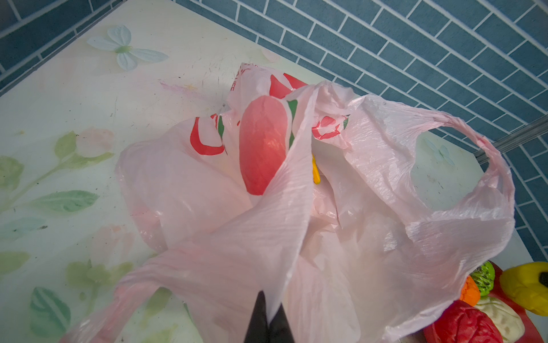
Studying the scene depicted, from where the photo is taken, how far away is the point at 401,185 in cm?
23.0

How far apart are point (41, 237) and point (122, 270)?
8.1 cm

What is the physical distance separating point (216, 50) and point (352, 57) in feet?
1.220

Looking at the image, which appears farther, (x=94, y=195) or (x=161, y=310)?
(x=94, y=195)

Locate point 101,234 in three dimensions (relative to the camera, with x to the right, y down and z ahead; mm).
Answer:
(-179, 48, 207)

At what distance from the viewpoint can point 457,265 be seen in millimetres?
179

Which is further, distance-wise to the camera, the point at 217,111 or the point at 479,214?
the point at 217,111

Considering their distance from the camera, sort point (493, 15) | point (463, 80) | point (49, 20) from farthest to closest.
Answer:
point (463, 80) > point (493, 15) > point (49, 20)

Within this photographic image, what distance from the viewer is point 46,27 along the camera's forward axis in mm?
324

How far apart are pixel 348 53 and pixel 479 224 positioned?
513mm

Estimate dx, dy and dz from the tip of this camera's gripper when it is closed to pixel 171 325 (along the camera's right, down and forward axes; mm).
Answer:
(-96, 80, 100)

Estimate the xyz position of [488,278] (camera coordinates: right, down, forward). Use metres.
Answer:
(0.348, 0.132, 0.299)

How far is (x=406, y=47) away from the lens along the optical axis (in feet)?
1.649

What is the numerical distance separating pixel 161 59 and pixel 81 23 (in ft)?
0.634

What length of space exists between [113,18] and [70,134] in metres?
0.267

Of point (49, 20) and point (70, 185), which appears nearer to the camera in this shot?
point (70, 185)

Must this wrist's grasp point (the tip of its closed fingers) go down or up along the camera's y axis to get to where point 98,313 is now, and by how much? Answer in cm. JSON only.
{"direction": "down", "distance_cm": 5.8}

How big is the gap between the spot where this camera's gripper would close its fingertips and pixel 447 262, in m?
0.201

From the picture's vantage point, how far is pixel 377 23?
1.541 ft

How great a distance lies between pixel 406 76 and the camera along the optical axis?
0.558m

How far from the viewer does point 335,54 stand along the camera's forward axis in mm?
534

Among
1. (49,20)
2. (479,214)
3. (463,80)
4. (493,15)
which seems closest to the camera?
(479,214)

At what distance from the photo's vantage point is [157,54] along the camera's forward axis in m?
0.360

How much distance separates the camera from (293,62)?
1.725 ft

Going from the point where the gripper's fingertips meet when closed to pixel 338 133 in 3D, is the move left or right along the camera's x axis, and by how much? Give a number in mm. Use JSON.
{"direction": "right", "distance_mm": 83}

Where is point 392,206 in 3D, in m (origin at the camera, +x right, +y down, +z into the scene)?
(0.153, 0.022, 0.234)

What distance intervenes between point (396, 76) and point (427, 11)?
0.463 ft
